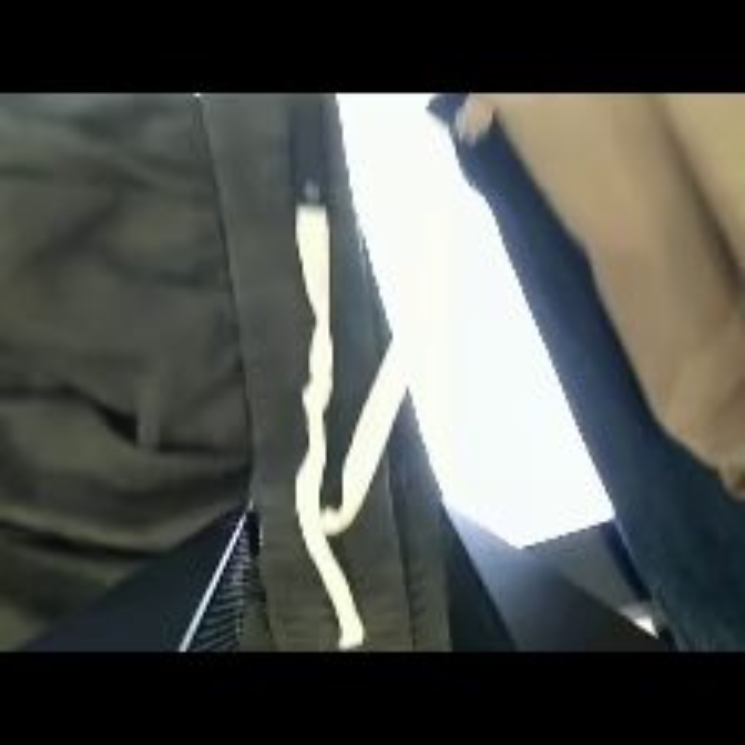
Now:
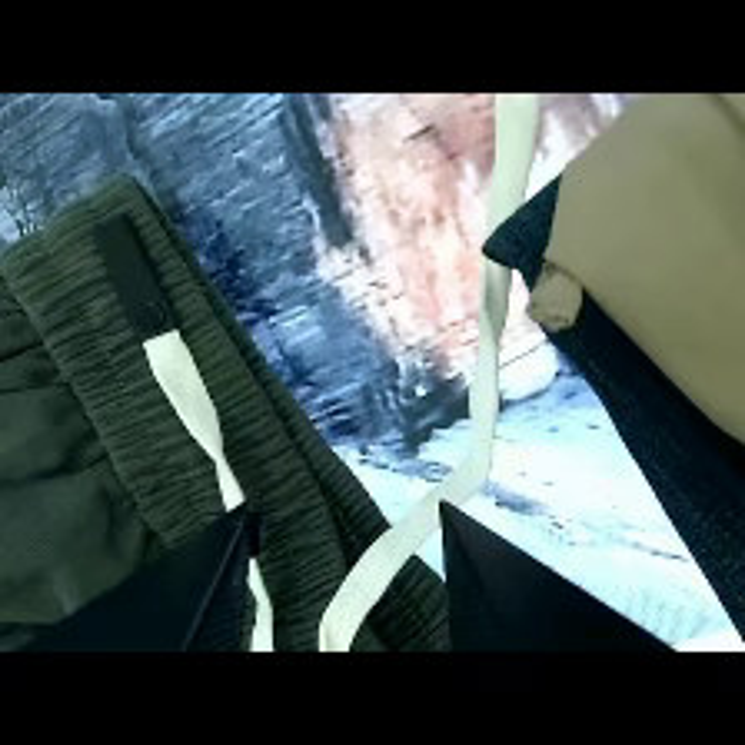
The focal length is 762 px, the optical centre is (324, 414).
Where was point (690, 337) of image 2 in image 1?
[553, 161]
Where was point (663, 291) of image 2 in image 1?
[540, 127]
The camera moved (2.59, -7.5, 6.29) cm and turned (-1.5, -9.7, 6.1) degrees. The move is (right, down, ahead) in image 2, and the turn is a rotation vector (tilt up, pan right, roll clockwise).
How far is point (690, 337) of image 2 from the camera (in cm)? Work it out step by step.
In image 1: (553, 161)
Lens distortion: small
With the camera's turn undone = (553, 161) rotated by (1.5, 9.7, -6.1) degrees = (673, 89)
Shift in y = 89 − 337 = -248 px
Pixels from centre = 89 − 414 = -325 px
Depth = (focal length × move down − pixels from centre × move ahead) / shift = (762 × (-7.5) − (-325) × 6.29) / (-248) = (-5715 − (-2044.25)) / (-248) = -3670.75 / (-248) = 14.8 cm
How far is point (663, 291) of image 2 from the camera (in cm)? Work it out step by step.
In image 1: (540, 127)
Lens distortion: small
With the camera's turn undone = (540, 127) rotated by (1.5, 9.7, -6.1) degrees = (655, 55)
Shift in y = 55 − 291 = -236 px
Pixels from centre = 55 − 414 = -359 px
Depth = (focal length × move down − pixels from centre × move ahead) / shift = (762 × (-7.5) − (-359) × 6.29) / (-236) = (-5715 − (-2258.11)) / (-236) = -3456.89 / (-236) = 14.6 cm
